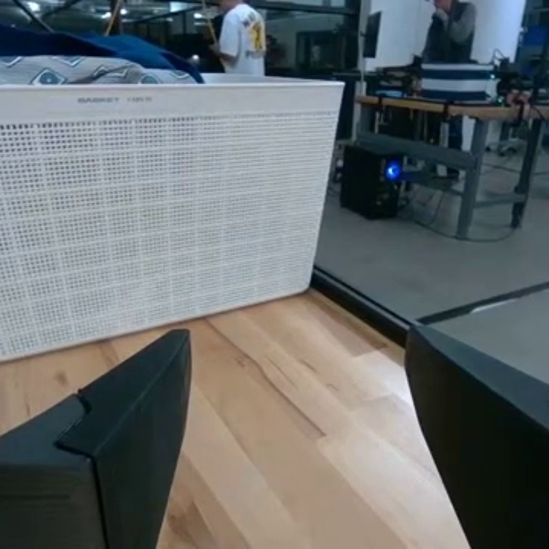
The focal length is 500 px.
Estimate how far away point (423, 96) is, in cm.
331.9
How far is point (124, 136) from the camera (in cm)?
37.4
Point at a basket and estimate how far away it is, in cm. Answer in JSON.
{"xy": [121, 199], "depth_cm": 39.5}
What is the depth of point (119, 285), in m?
0.429
